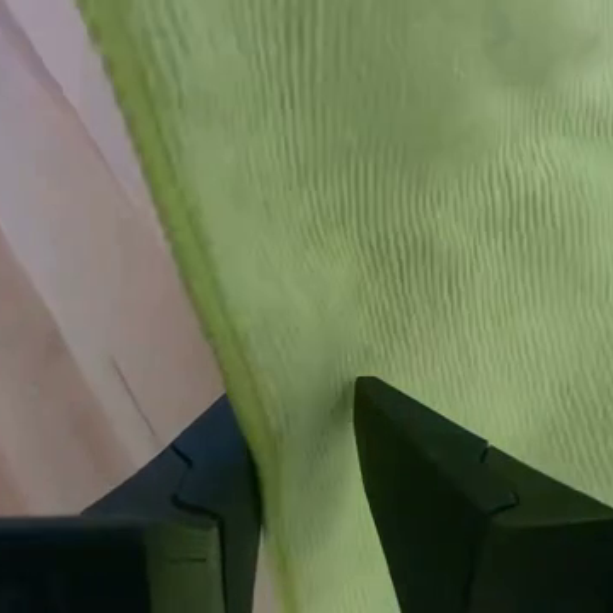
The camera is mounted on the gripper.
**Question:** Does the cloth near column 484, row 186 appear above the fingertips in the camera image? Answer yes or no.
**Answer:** Yes.

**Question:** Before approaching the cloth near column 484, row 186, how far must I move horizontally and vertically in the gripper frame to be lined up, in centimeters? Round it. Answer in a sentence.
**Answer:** The in-plane displacement from the gripper axis to the cloth near column 484, row 186 amounts to 4 cm right and 4 cm up.

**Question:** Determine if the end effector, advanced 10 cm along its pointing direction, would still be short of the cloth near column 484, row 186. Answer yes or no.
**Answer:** no

